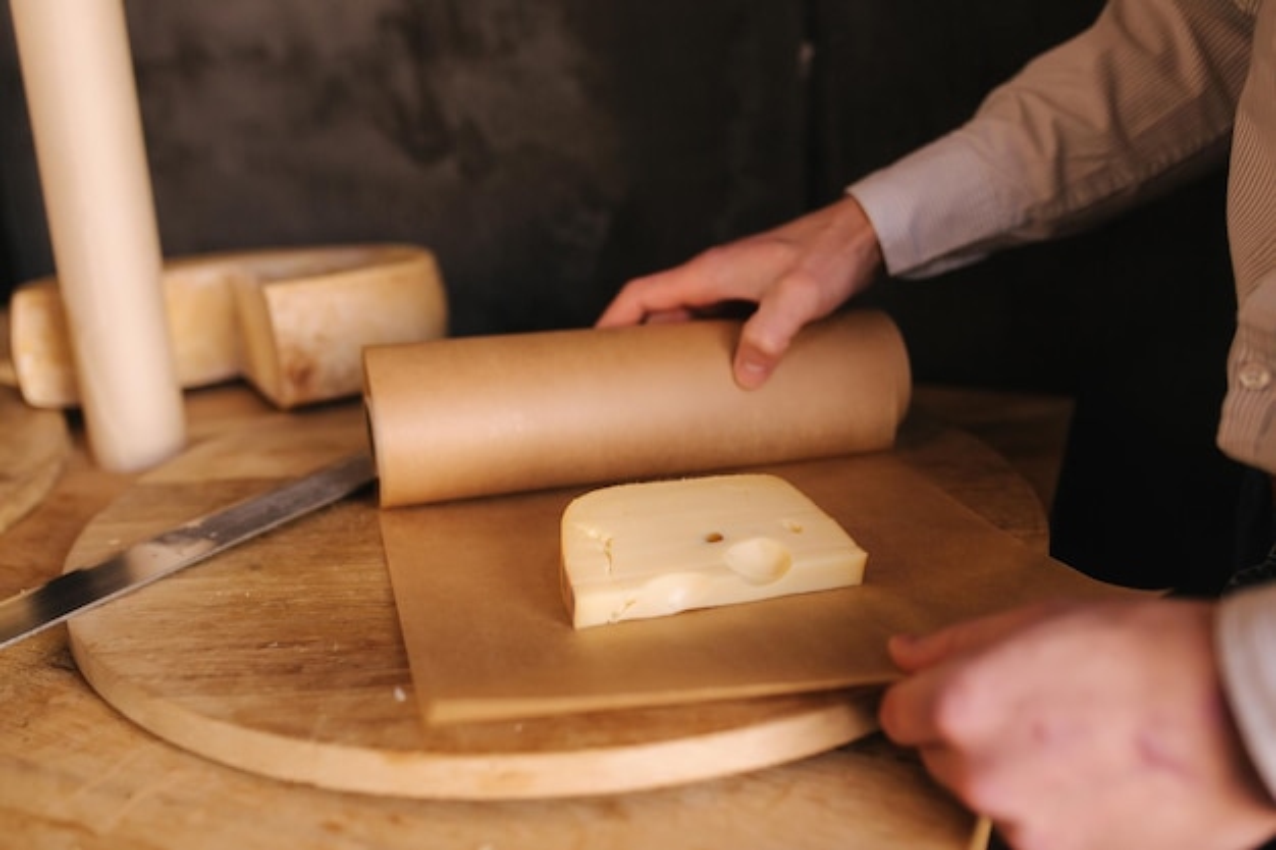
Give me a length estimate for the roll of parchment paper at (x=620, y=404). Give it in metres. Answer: Maybe 0.269 m.
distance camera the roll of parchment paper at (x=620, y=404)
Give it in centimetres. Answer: Roughly 88.8 cm from the viewpoint.
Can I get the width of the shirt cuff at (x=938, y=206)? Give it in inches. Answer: I'd say 2.7 in.
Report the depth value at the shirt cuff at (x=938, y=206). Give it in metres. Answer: Around 0.970 m.
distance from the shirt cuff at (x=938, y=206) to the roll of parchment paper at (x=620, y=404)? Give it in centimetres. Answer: About 21.9 cm.
